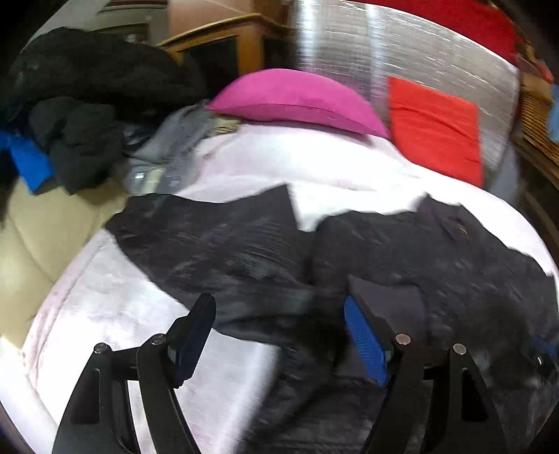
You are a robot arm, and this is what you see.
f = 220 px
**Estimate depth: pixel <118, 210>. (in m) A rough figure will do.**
0.38

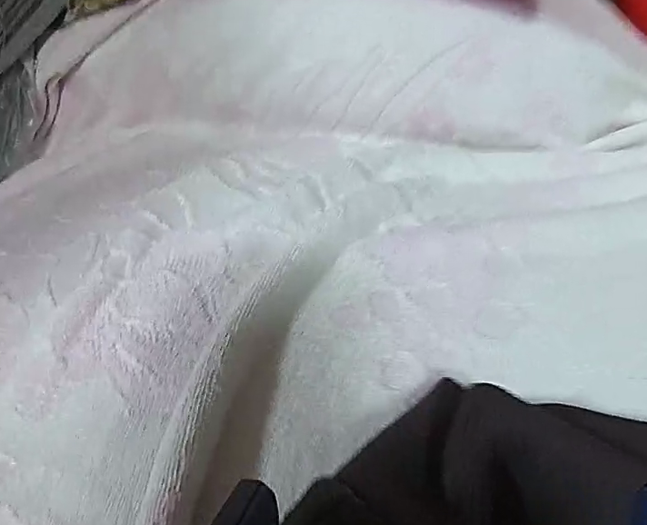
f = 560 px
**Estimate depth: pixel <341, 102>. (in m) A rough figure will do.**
0.42

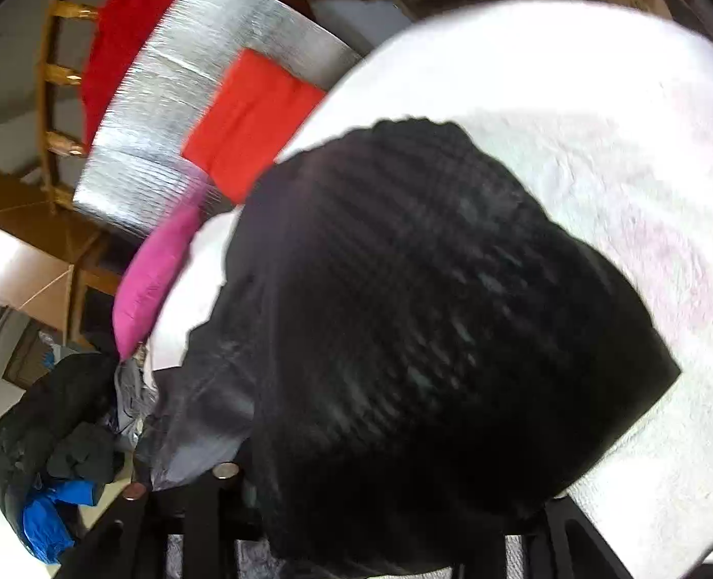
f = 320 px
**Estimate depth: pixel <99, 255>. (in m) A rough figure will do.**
0.88

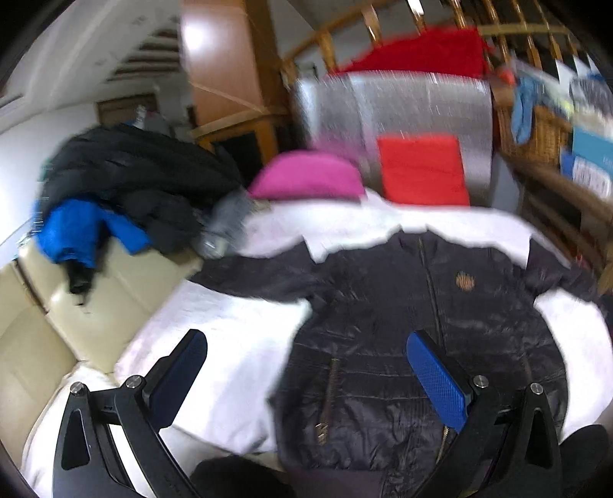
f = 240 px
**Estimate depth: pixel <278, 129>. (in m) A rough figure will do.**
0.98

